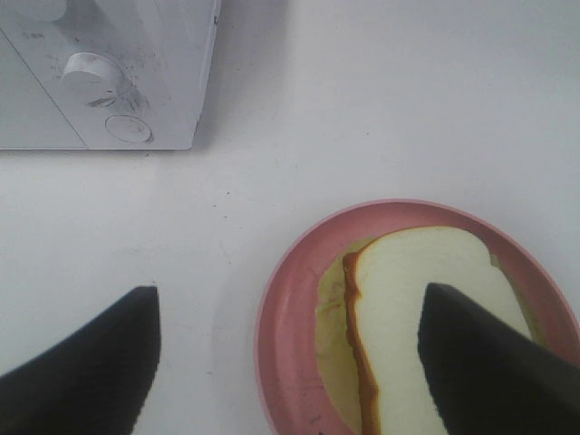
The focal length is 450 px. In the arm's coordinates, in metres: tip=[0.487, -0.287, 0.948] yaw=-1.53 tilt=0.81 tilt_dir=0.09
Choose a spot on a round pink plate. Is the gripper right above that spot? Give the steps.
Round pink plate: pixel (299, 408)
Spot straight below the gripper: (296, 377)
Offset right in the picture ≈ 0.002 m
Offset up in the picture ≈ -0.019 m
Picture right, in the arm's axes = (cos(yaw), sin(yaw)) = (cos(-1.53), sin(-1.53)) = (0.041, -0.999)
Picture up, in the arm's axes = (-sin(yaw), cos(yaw)) = (0.999, 0.041)
Move = offset right · picture right + offset up · picture up = 0.002 · (0.041, -0.999) + (-0.019) · (0.999, 0.041) = (-0.019, -0.003) m
Target = tip + move = (0.487, -0.287) + (-0.019, -0.003) = (0.468, -0.290) m
Distance to move = √((-0.019)² + (-0.003)²) = 0.019 m
Lined up (within 0.02 m)? 0.019 < 0.02, so yes
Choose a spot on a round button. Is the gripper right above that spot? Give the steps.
Round button: pixel (125, 127)
Spot straight below the gripper: (296, 377)
Offset right in the picture ≈ -0.136 m
Offset up in the picture ≈ 0.189 m
Picture right, in the arm's axes = (cos(yaw), sin(yaw)) = (cos(-1.53), sin(-1.53)) = (0.041, -0.999)
Picture up, in the arm's axes = (-sin(yaw), cos(yaw)) = (0.999, 0.041)
Move = offset right · picture right + offset up · picture up = -0.136 · (0.041, -0.999) + 0.189 · (0.999, 0.041) = (0.183, 0.144) m
Target = tip + move = (0.487, -0.287) + (0.183, 0.144) = (0.670, -0.143) m
Distance to move = √(0.183² + 0.144²) = 0.233 m
Lined up (within 0.02 m)? 0.233 ≥ 0.02, so no
